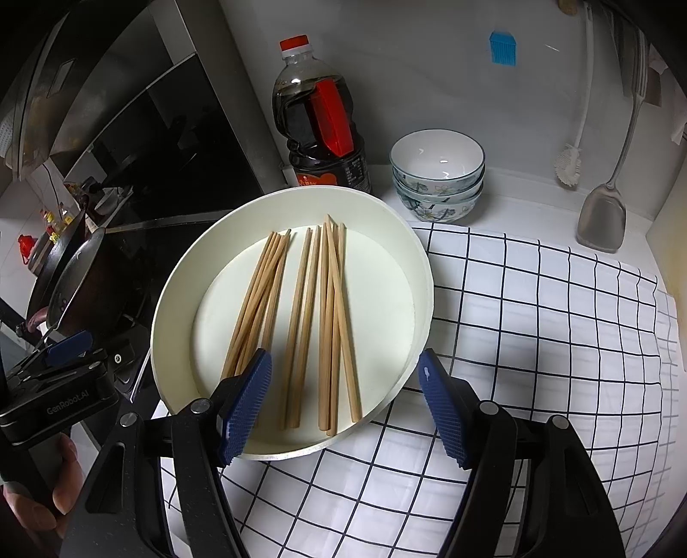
Depth reading at the point at x=194, y=474?
48 mm
Depth reading at the point at x=464, y=126?
282 mm
Depth reading at the point at x=238, y=110?
287 mm
Depth reading at the point at x=234, y=393?
84 mm
Depth reading at the point at x=327, y=158?
286 mm
Depth reading at the point at x=402, y=401?
225 mm
please estimate depth for the point at x=265, y=72
273 mm
